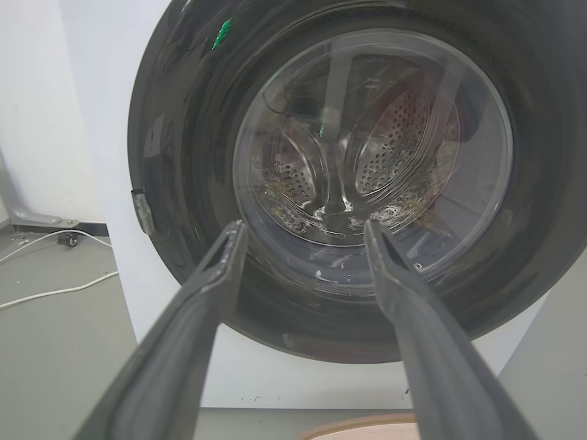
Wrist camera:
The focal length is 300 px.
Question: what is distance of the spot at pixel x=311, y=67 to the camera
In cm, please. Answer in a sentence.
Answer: The distance from the camera to the spot at pixel x=311, y=67 is 29.7 cm.

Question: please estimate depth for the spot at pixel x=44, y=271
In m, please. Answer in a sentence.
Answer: The spot at pixel x=44, y=271 is at a depth of 0.986 m.

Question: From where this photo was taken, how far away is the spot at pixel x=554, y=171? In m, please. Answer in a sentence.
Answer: The depth of the spot at pixel x=554, y=171 is 0.287 m.

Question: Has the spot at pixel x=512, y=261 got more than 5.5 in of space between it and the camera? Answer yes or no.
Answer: yes

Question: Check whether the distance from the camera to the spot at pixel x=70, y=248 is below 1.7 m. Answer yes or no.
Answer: yes

